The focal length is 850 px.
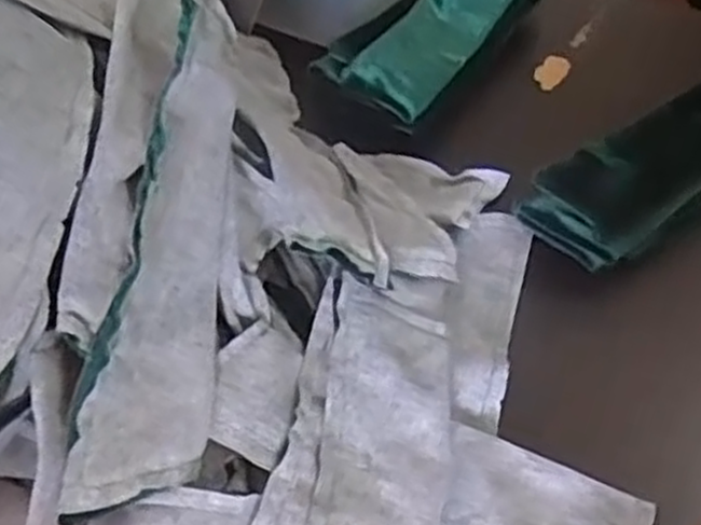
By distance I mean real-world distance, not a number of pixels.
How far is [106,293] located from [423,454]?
0.130 m

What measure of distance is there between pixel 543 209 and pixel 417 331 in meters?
0.088

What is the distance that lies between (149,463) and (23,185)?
0.101 metres

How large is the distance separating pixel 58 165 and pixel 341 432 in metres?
0.143

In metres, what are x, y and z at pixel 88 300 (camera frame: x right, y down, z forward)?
(-0.088, 0.013, 0.289)

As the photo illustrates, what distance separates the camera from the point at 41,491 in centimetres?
27.4

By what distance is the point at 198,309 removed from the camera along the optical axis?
325 millimetres

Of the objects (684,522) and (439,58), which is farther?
(684,522)

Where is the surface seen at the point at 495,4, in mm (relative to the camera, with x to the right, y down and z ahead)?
(85, -150, 496)

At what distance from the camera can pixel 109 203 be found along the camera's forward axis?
0.294m

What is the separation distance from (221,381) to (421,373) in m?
0.079

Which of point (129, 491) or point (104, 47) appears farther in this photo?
point (104, 47)

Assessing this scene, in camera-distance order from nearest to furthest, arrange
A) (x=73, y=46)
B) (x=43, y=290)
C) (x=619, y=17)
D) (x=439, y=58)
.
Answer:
1. (x=43, y=290)
2. (x=73, y=46)
3. (x=439, y=58)
4. (x=619, y=17)

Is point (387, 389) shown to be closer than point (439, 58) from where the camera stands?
Yes

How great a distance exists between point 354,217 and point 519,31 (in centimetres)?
29.7

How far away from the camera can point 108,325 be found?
0.295m

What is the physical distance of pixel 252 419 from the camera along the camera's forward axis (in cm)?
31.8

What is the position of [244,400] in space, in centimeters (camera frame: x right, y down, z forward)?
(-4.0, 5.2, 32.0)

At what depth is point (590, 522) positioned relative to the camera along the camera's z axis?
0.320 m

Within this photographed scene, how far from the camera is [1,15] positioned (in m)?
0.275

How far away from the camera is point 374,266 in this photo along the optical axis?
0.357m

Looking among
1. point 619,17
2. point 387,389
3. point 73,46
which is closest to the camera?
point 73,46

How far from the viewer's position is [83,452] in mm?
283
